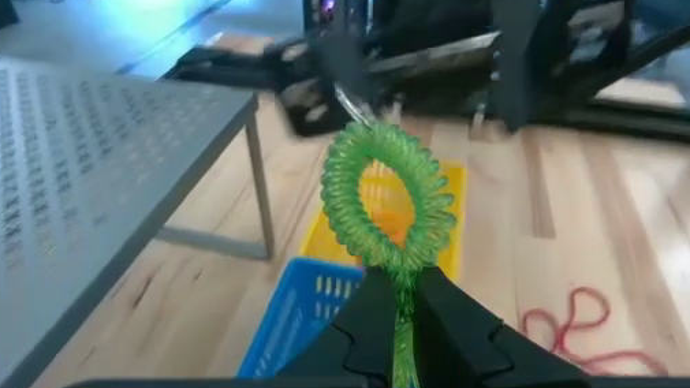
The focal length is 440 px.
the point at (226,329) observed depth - 33.5 cm.
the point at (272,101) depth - 61.7 cm.
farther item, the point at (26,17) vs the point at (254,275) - The point at (26,17).
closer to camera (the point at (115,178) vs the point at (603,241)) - The point at (115,178).
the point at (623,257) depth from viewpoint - 39.4 cm.
